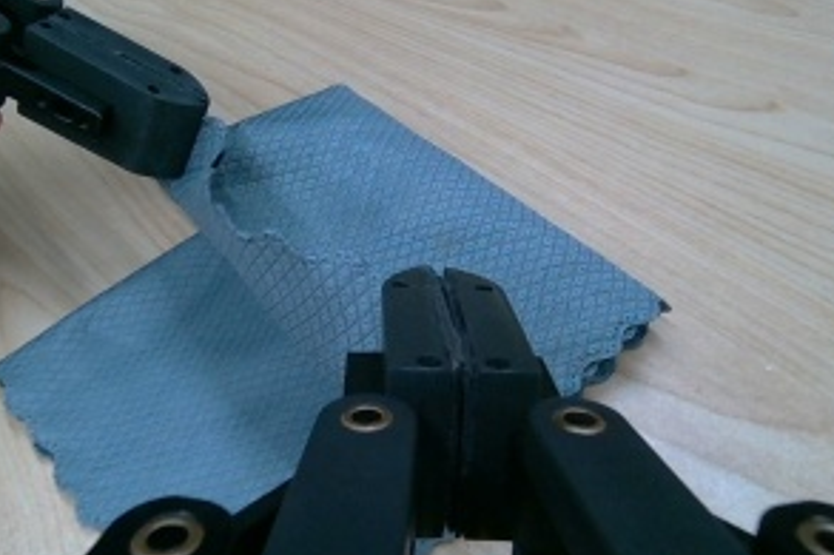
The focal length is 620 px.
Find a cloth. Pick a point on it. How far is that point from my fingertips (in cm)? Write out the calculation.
Where the fingertips would meet: pixel (435, 337), depth ≈ 11.2 cm
Cloth: pixel (172, 388), depth ≈ 16.8 cm
Ahead = object depth - fingertip depth = 16.8 - 11.2 = 5.6 cm
Right of the fingertips ≈ -6.7 cm
Down from the fingertips ≈ 1.7 cm
Straight-line distance = √(ahead² + right² + down²) = √(5.6² + (-6.7)² + 1.7²) = 8.9 cm
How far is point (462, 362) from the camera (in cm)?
7.6
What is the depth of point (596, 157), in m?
0.20
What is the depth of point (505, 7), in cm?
26.7
